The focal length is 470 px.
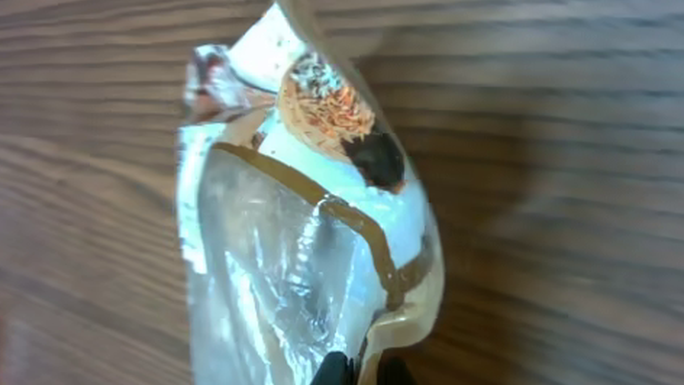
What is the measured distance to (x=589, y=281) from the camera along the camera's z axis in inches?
5.28

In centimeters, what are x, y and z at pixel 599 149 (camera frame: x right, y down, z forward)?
(7.4, -1.2, 12.9)

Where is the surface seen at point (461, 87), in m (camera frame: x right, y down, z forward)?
(0.037, -0.033, 0.144)

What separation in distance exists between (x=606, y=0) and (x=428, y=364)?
0.126 metres

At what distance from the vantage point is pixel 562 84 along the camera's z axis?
5.17 inches

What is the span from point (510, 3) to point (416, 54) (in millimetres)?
31

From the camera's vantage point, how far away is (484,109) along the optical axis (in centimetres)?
14.2

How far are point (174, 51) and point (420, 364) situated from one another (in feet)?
0.497

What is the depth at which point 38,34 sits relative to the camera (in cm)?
22.4

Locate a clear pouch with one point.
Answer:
(299, 274)

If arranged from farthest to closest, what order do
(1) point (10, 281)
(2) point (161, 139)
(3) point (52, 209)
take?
(1) point (10, 281), (3) point (52, 209), (2) point (161, 139)

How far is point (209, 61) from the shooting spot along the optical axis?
0.180 meters

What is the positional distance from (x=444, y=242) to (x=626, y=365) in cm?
6.6

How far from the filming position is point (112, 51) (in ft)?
0.675

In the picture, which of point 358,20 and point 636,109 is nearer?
point 636,109

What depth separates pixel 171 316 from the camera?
8.28 inches

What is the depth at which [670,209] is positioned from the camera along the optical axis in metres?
0.123

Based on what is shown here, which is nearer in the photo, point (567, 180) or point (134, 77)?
point (567, 180)
